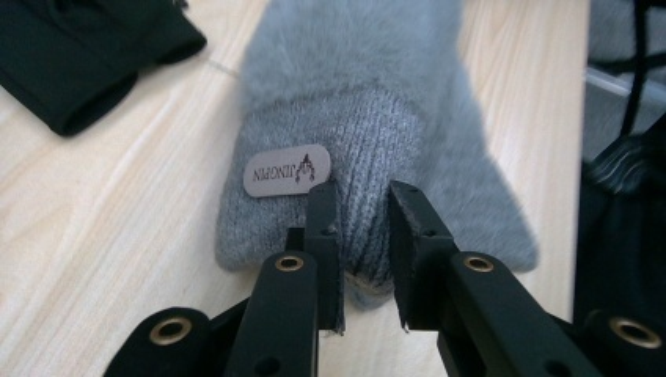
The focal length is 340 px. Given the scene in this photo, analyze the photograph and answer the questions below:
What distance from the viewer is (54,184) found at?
0.157 m

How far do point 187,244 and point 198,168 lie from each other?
0.038 metres

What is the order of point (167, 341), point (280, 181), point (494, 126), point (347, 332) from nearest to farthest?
point (167, 341), point (280, 181), point (347, 332), point (494, 126)

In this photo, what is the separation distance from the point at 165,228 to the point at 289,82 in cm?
8.9

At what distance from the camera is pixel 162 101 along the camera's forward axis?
18.2 centimetres

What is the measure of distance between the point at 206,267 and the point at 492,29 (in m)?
0.244

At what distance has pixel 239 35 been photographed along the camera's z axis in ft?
0.685

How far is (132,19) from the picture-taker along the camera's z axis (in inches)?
7.33

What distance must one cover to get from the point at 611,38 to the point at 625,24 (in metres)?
0.118

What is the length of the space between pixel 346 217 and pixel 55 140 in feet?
0.513

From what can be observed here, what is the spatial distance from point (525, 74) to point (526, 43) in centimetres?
3.1

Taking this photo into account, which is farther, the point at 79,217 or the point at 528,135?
the point at 528,135

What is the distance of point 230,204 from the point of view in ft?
0.450

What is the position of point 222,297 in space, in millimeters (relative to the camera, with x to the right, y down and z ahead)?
(-49, 48, 149)

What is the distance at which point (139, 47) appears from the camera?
18.0cm

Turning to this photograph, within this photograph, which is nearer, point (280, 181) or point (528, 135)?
point (280, 181)

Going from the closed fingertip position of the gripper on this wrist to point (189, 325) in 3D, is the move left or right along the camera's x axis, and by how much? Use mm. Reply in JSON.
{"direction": "left", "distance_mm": 34}

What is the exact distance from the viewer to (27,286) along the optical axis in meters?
0.140

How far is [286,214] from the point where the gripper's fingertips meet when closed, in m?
0.029

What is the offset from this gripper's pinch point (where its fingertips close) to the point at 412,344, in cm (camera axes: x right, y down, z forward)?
(2.6, 6.2, 3.8)

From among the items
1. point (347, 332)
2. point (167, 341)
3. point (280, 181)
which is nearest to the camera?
point (167, 341)

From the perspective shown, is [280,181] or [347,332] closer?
[280,181]

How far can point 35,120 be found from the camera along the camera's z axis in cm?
16.8

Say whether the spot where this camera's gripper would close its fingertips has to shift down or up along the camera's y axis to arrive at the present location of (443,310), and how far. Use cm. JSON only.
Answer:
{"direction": "down", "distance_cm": 2.0}

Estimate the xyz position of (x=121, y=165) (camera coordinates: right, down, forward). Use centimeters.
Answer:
(-10.3, -1.1, 16.5)

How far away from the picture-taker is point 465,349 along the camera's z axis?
0.068 metres

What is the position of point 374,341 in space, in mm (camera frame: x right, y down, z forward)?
(18, 68, 150)
